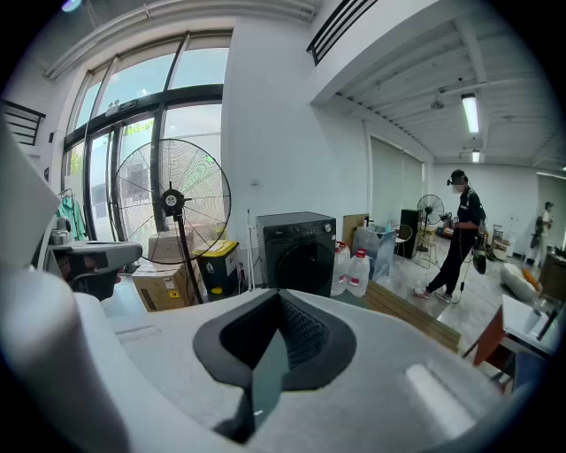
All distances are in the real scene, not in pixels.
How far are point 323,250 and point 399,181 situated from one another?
129.37 inches

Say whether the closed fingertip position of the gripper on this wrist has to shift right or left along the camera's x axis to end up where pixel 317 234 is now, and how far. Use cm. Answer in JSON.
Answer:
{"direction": "right", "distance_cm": 27.2}

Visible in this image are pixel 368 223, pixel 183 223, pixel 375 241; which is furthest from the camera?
pixel 368 223

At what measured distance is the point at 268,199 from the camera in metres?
1.580

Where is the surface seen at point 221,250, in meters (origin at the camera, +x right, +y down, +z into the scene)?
(-0.571, 0.263, 1.199)

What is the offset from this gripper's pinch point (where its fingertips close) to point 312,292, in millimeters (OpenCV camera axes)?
(279, 552, 971)

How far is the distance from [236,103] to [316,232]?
67.16 inches

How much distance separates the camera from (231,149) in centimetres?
133.8

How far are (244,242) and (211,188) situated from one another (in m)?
0.897

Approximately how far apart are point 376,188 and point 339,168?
1167mm

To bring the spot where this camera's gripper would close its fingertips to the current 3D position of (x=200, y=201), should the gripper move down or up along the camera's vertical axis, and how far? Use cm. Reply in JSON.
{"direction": "up", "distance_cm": 19.8}

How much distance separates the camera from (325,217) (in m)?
1.092

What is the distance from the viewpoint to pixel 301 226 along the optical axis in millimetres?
927

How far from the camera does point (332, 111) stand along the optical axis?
1.612m

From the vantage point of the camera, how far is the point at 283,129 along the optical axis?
146.7cm

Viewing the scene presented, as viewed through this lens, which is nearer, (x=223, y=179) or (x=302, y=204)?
(x=223, y=179)

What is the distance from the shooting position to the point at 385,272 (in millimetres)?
1822

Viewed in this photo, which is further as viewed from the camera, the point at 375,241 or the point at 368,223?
the point at 368,223

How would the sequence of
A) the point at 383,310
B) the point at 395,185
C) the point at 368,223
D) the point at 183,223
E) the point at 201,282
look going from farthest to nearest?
1. the point at 395,185
2. the point at 368,223
3. the point at 201,282
4. the point at 383,310
5. the point at 183,223

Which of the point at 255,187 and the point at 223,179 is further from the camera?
the point at 255,187

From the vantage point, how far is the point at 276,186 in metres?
1.580

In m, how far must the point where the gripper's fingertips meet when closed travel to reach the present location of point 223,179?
0.919

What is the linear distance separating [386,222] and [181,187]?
3.620 m

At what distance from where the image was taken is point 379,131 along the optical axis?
1991 mm

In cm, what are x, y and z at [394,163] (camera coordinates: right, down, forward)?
(270.3, -143.3, 246.0)

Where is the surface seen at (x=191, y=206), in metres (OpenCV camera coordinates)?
(-0.588, -0.109, 0.775)

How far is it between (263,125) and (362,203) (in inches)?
76.16
